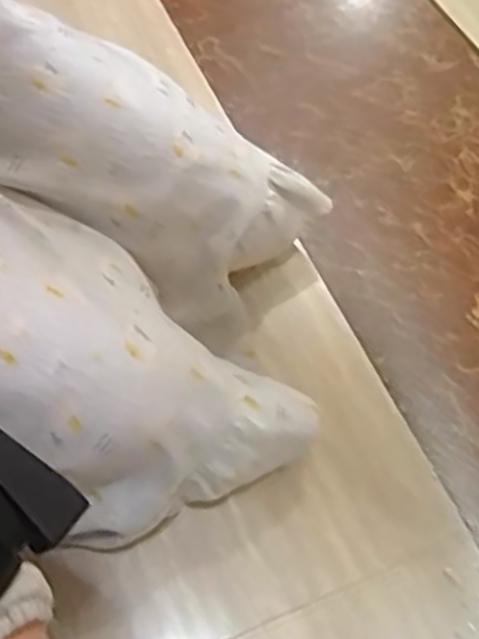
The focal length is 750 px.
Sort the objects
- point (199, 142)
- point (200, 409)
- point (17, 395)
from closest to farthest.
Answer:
point (17, 395), point (200, 409), point (199, 142)

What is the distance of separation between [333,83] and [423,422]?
1.201ft

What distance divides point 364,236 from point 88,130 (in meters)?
0.291

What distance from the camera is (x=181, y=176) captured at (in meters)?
0.531

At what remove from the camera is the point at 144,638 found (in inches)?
20.66

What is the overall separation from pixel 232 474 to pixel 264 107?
15.31 inches

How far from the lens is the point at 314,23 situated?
0.827 m

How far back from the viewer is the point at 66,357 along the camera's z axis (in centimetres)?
44.6

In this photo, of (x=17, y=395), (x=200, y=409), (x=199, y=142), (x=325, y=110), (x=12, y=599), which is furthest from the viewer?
(x=325, y=110)

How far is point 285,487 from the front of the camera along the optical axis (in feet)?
1.906

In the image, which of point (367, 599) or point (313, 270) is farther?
point (313, 270)

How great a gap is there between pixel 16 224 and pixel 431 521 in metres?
0.361

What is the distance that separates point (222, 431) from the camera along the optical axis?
20.15 inches

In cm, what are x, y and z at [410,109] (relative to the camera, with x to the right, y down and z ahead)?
(17.2, -21.4, 75.7)

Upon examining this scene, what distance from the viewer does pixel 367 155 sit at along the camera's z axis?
723mm

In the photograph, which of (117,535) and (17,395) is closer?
(17,395)

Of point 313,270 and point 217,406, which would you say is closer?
point 217,406

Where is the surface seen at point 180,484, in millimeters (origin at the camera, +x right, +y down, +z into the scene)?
(-41, 110, 522)

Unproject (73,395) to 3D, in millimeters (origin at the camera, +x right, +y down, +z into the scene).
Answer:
(-100, 45, 447)

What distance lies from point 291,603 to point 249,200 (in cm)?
28.5

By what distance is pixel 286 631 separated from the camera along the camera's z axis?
0.534 meters

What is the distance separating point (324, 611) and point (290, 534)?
0.174 feet

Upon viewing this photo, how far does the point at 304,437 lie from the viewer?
0.539 metres
